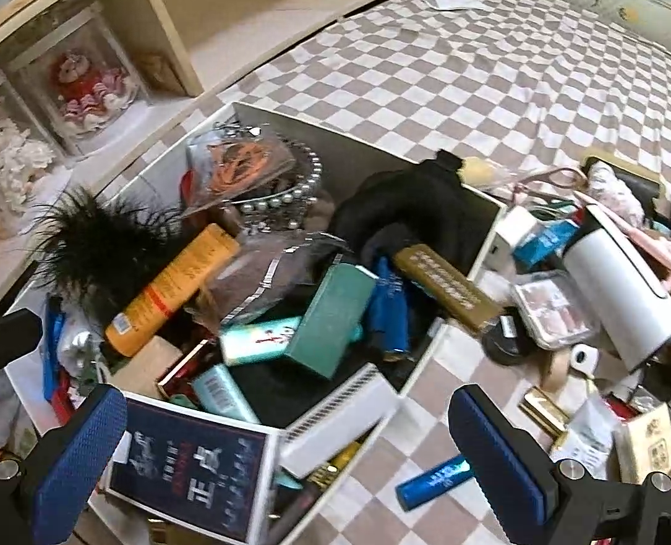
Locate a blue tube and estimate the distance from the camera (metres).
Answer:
[435, 481], 0.239 metres

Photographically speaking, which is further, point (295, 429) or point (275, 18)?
point (275, 18)

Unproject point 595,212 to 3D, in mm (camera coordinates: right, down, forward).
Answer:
(226, -52, 271)

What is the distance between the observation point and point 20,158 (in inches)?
15.02

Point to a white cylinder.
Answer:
(620,298)

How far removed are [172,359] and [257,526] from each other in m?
0.118

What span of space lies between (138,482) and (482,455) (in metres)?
0.157

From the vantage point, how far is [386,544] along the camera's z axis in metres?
0.221

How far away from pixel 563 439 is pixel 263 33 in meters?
0.760

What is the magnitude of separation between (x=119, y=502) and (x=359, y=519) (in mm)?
164

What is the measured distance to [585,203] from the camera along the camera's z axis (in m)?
0.294

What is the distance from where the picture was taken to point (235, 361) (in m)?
0.190

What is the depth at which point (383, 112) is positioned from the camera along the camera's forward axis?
0.479 metres

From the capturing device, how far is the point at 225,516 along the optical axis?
13.7 cm

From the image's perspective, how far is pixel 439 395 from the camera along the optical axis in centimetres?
28.6

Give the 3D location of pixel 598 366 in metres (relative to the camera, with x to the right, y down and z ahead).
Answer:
(0.229, 0.077, 0.265)

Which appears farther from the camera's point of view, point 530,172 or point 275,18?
point 275,18

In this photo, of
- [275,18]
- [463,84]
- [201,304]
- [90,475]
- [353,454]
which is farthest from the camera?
[275,18]

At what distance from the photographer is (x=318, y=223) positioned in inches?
11.17

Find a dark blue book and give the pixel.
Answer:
[193,471]
